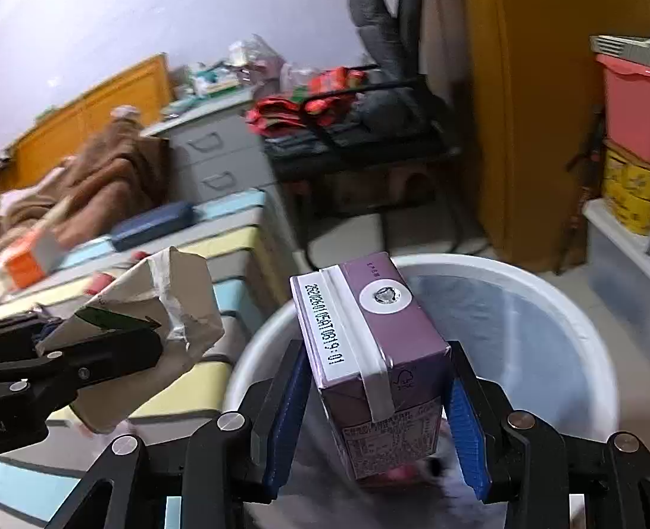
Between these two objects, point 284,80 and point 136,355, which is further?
point 284,80

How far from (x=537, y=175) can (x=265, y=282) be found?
68.1cm

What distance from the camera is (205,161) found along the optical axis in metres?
1.084

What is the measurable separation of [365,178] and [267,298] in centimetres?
107.7

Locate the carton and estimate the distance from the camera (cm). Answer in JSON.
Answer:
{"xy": [372, 361], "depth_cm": 9.0}

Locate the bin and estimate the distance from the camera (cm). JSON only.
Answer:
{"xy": [557, 295], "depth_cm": 21.2}

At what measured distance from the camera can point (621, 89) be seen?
48.5cm

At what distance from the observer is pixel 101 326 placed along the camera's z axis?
132mm

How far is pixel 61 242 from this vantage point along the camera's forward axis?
764 millimetres

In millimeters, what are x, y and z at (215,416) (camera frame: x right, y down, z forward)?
(-77, 102, 227)

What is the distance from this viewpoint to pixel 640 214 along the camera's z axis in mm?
559

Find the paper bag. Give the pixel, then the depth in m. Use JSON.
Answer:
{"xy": [164, 307], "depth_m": 0.141}

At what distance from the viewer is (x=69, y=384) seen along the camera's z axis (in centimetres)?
10.2

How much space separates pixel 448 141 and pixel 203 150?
0.726 m

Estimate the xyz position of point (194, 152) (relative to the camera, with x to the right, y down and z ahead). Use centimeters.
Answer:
(-41.6, -34.5, 106.6)

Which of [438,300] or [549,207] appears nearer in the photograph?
[438,300]

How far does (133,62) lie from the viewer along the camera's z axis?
1.288 meters

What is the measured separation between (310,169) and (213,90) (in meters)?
0.584

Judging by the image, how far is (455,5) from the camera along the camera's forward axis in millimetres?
701

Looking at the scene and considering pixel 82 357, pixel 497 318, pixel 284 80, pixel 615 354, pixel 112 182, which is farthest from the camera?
pixel 284 80
